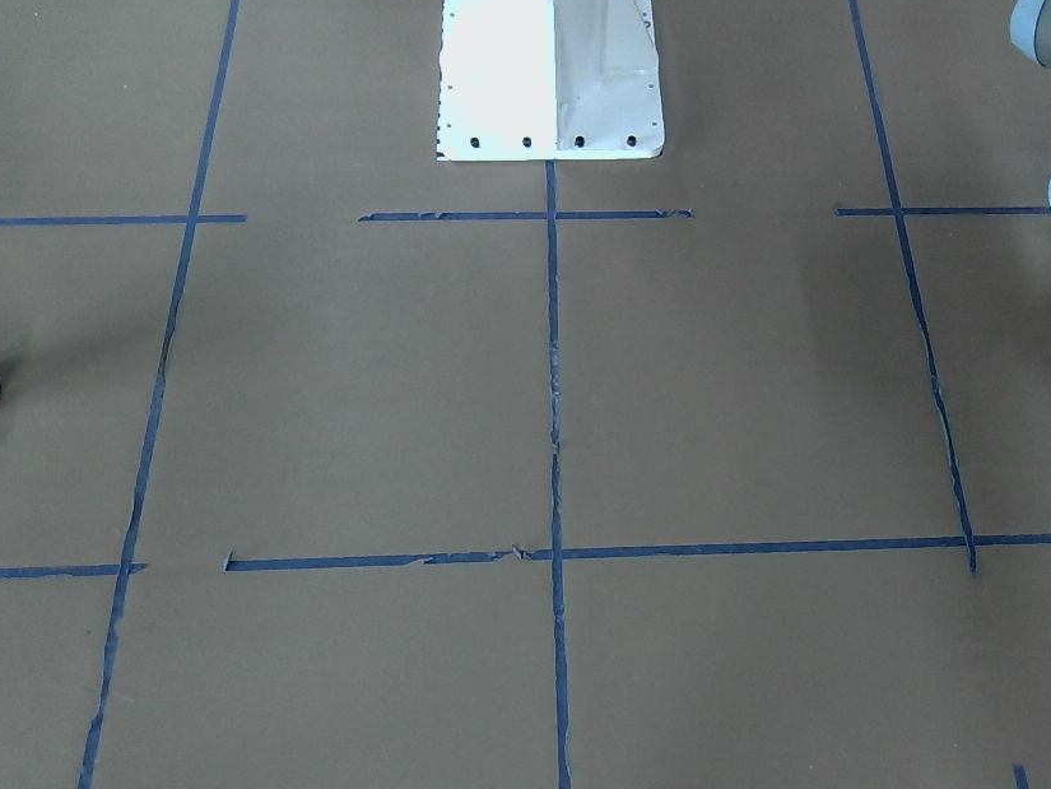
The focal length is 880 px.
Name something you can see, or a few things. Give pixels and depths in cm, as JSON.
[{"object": "white mounting column", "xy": [529, 72], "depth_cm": 100.4}]
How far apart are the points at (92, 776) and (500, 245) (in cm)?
63.5
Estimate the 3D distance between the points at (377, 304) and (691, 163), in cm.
39.7
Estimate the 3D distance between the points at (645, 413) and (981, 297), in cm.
40.5
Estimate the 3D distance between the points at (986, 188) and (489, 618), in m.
0.759
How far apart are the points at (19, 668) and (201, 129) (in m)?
0.616
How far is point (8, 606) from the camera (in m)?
0.788
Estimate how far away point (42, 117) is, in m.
1.018
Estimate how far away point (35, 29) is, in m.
1.072
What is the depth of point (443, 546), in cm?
83.4
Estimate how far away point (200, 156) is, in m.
1.006
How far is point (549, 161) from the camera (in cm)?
102.6
